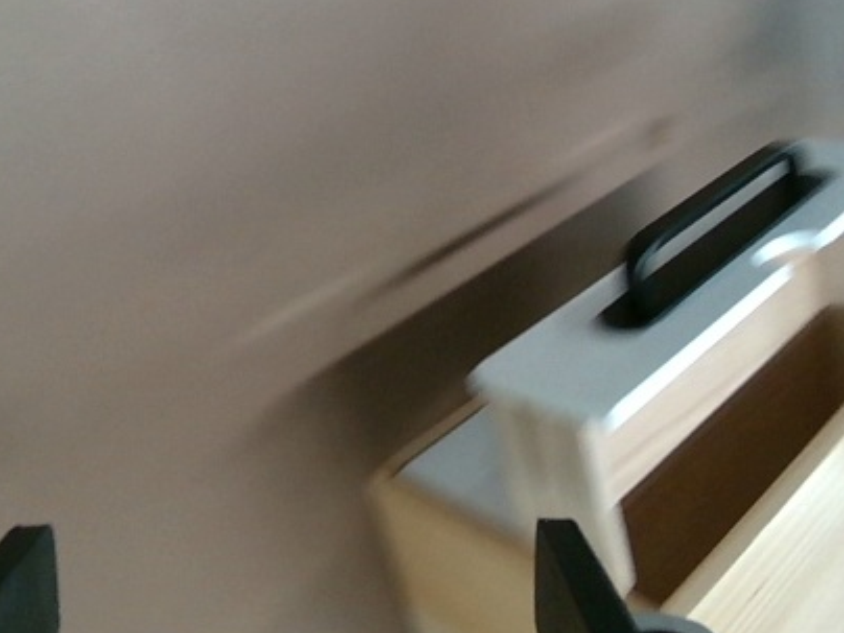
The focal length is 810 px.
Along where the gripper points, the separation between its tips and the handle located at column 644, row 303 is 223 millimeters.
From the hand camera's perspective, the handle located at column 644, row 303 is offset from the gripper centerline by 8 millimeters up.
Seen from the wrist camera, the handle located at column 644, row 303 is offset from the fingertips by 150 millimeters right.
